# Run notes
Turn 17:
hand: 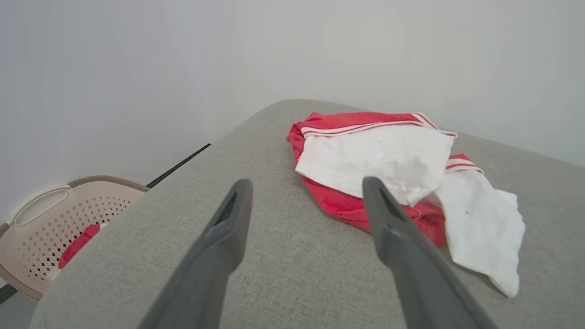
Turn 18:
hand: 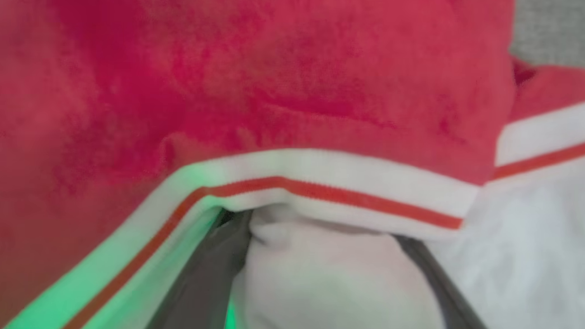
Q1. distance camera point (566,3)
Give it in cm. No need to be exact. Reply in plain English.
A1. The distance between the lens and point (566,3) is 8 centimetres.

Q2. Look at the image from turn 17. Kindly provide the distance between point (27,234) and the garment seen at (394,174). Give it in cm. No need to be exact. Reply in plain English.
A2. A straight line from point (27,234) to the garment seen at (394,174) would be 74 centimetres long.

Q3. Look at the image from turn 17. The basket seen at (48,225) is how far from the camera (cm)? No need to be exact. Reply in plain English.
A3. The distance between the lens and the basket seen at (48,225) is 62 centimetres.

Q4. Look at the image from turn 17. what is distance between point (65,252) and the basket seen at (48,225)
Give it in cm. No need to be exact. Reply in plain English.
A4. distance from point (65,252) to the basket seen at (48,225) is roughly 7 centimetres

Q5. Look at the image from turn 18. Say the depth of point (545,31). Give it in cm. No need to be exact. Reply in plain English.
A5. The camera depth at point (545,31) is 8 centimetres.

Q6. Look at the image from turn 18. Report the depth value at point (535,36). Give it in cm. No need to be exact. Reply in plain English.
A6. The camera sees point (535,36) at a depth of 8 centimetres.

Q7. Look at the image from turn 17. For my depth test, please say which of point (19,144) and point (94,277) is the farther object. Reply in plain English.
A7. Of the two, point (19,144) and point (94,277), the farther is point (19,144).

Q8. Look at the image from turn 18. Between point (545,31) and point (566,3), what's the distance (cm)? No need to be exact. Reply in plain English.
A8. Point (566,3) lies at a distance from point (545,31) of about 1 centimetre.

